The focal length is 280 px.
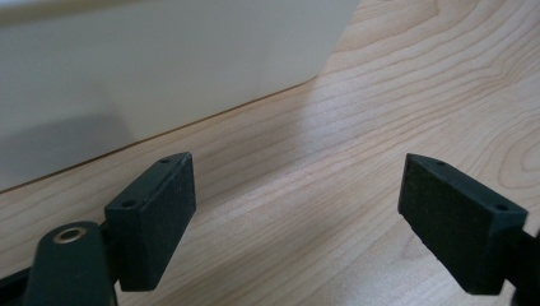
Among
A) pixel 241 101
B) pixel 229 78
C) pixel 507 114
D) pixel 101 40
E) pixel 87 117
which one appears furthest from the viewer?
pixel 507 114

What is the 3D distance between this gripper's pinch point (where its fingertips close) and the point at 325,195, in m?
0.026

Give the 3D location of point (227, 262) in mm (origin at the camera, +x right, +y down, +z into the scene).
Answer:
(-17, 44, 111)

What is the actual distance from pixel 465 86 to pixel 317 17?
131 millimetres

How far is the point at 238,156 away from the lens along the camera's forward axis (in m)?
0.131

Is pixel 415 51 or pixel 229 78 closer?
pixel 229 78

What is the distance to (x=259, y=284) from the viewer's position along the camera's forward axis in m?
0.109

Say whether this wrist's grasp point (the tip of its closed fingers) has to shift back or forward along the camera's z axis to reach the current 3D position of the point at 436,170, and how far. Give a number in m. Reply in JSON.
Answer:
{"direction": "back", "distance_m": 0.035}

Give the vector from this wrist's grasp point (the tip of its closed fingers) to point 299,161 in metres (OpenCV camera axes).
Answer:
(0.005, -0.004, 0.022)

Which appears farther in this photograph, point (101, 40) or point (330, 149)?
point (330, 149)

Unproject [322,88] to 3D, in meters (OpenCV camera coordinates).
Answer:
(0.030, -0.037, 0.157)

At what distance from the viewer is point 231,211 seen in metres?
0.120

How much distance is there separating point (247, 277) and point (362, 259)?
50 mm

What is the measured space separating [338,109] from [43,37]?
0.416 feet

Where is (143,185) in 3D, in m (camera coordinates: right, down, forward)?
(-0.033, 0.008, 0.071)

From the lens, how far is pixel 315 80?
0.158 metres

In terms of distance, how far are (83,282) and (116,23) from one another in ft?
0.185

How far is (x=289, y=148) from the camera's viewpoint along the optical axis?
0.137m

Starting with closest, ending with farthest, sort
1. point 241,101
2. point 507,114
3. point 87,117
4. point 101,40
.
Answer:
point 101,40 → point 87,117 → point 241,101 → point 507,114

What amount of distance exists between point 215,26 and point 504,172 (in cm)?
17.1

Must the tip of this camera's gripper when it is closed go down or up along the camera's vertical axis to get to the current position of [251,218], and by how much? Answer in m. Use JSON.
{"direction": "down", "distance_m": 0.021}

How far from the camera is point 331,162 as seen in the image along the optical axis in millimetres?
138

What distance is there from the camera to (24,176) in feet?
0.336

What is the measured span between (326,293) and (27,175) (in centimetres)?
12.4

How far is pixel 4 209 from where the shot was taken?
10.5cm

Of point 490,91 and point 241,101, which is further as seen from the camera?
point 490,91

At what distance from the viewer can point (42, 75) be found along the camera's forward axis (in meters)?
0.068
